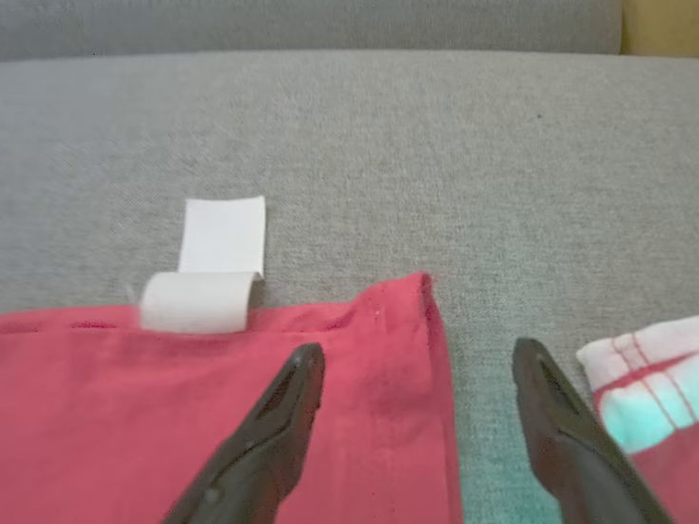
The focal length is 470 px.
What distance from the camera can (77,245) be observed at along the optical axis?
0.163 metres

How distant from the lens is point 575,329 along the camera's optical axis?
13.1 cm

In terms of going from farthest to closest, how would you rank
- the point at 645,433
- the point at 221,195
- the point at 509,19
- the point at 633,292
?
the point at 509,19 → the point at 221,195 → the point at 633,292 → the point at 645,433

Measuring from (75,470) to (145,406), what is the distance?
0.020 metres

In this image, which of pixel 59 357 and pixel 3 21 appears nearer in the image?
pixel 59 357

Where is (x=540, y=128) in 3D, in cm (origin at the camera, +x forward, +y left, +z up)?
(19.2, -7.9, 5.5)

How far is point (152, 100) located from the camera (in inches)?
8.55

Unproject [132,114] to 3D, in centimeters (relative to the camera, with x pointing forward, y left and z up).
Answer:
(21.0, 8.7, 5.9)

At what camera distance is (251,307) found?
14.1cm

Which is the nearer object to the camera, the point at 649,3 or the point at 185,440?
the point at 185,440

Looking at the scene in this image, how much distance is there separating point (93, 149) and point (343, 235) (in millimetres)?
106

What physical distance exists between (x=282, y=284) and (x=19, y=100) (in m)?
0.161

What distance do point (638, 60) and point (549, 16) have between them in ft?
0.463

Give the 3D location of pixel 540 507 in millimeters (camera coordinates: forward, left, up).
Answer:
(103, -47, -60)

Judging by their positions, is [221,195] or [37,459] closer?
[37,459]

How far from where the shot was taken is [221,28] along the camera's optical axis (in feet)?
1.163

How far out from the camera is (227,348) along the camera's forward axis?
0.421 feet

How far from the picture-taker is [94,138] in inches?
7.86

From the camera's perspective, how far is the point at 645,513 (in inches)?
2.18

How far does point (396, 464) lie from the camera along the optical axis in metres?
0.106

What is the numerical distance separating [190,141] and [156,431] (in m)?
0.120

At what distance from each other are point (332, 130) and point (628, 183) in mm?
116

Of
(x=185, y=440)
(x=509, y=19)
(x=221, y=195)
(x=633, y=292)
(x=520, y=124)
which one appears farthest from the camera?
(x=509, y=19)
